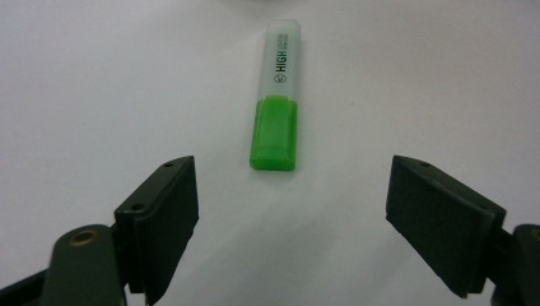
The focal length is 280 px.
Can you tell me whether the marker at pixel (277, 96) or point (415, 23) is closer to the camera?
the marker at pixel (277, 96)
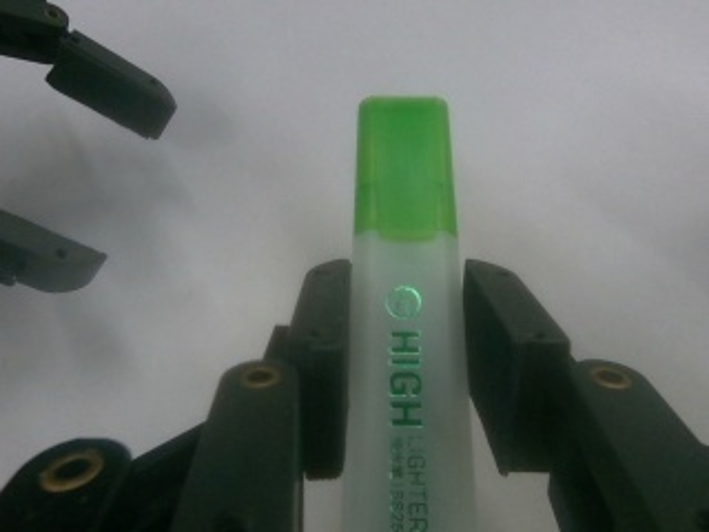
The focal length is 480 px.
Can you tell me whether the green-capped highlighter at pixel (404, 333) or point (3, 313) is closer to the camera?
the green-capped highlighter at pixel (404, 333)
